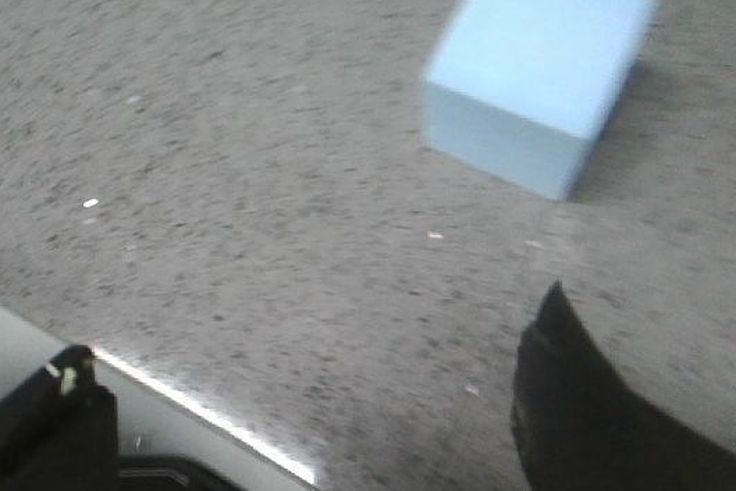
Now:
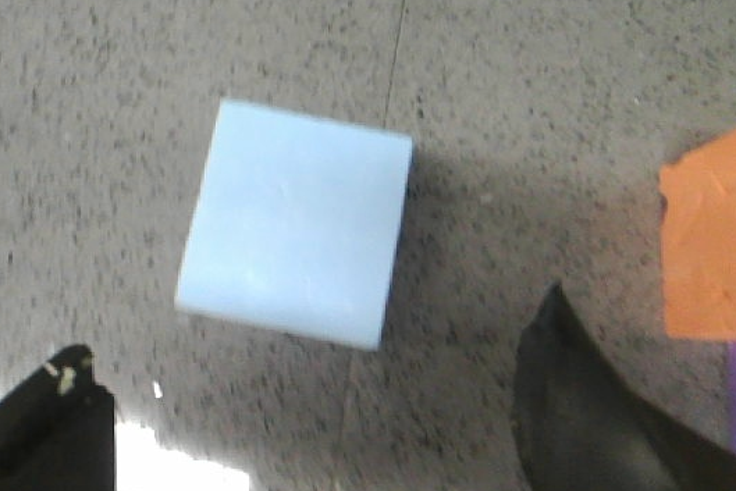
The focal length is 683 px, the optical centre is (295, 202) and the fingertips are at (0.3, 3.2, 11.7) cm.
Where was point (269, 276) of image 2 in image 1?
[505, 74]
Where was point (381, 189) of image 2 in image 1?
[615, 30]
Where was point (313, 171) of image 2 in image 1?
[561, 9]
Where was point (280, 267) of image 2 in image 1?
[516, 70]
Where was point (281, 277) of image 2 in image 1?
[515, 77]
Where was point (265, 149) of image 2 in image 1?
out of view
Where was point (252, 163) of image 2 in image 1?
out of view
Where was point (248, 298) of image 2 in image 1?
[484, 86]
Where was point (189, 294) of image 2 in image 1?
[440, 76]
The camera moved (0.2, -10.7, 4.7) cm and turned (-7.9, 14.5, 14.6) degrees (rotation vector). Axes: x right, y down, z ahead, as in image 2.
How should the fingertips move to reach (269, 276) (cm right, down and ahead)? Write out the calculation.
Match in image 1: (505, 74)
Lens distortion: small
Corrected for the turn = (505, 74) rotated by (7.9, -14.5, -14.6) degrees = (282, -47)
Shift in y = -47 - 276 = -323 px
Pixels from centre = -47 - 202 = -249 px
Depth = (focal length · move down - pixels from centre · move ahead) / shift = (683 · (-10.7) - (-249) · 4.7) / (-323) = (-7308.1 - (-1170.3)) / (-323) = -6137.8 / (-323) = 19.0 cm
Right of the camera = (x - centre x) · depth / focal length = (269 - 295) · 19.0 / 683 = -0.7 cm
Down from the camera = (y - centre y) · depth / focal length = (276 - 202) · 19.0 / 683 = 2.1 cm
From the fingertips = (right, down, depth) - fingertips = (-0.7, 2.1, 19.0) - (0.3, 3.2, 11.7) = (-1.0, -1.1, 7.3) cm
Would the fingertips close on that exact spot? no
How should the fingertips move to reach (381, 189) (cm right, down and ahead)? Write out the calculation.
Match in image 1: (615, 30)
Lens distortion: small
Corrected for the turn = (615, 30) rotated by (7.9, -14.5, -14.6) degrees = (372, -110)
Shift in y = -110 - 189 = -299 px
Pixels from centre = -110 - 202 = -312 px
Depth = (focal length · move down - pixels from centre · move ahead) / shift = (683 · (-10.7) - (-312) · 4.7) / (-299) = (-7308.1 - (-1466.4)) / (-299) = -5841.7 / (-299) = 19.5 cm
Right of the camera = (x - centre x) · depth / focal length = (381 - 295) · 19.5 / 683 = 2.5 cm
Down from the camera = (y - centre y) · depth / focal length = (189 - 202) · 19.5 / 683 = -0.4 cm
From the fingertips = (right, down, depth) - fingertips = (2.5, -0.4, 19.5) - (0.3, 3.2, 11.7) = (2.2, -3.6, 7.8) cm
Would the fingertips close on that exact spot? no
